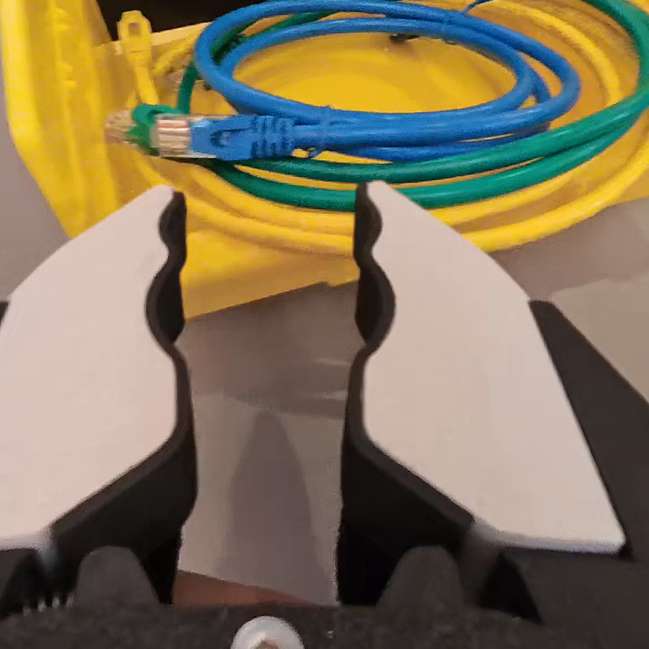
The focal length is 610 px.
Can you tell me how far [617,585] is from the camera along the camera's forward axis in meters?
0.07

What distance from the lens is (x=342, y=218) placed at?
16.1cm

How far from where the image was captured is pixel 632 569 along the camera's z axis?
6.6cm

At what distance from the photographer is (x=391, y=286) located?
9.7 cm

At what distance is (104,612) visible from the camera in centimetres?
5.5
